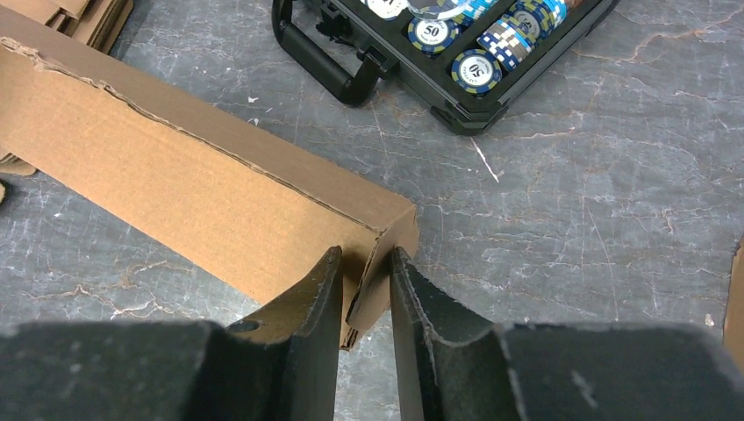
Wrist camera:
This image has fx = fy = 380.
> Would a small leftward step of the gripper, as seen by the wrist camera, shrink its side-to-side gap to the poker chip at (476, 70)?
no
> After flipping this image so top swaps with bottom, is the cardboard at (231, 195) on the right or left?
left
